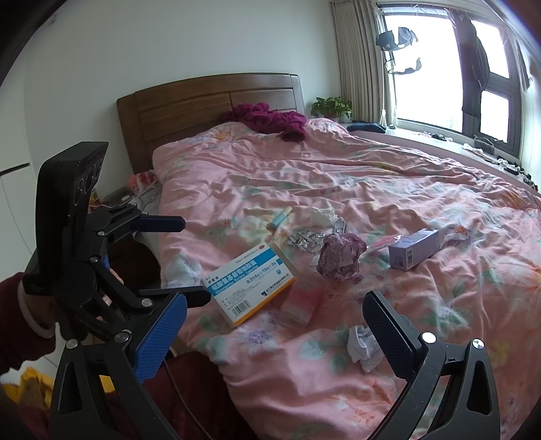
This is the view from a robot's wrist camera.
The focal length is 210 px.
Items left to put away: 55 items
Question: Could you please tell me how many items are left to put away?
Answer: 55 items

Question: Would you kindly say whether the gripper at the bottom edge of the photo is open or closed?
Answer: It is open

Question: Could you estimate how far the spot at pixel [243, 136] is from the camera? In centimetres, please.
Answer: 100.3 centimeters

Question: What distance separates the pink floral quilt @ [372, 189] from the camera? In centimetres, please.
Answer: 52.5 centimeters

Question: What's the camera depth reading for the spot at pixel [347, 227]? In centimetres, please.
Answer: 39.5 centimeters

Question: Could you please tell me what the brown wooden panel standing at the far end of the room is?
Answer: A bed headboard

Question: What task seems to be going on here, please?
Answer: Items scattered on a bed seem to be getting picked up or tidied.

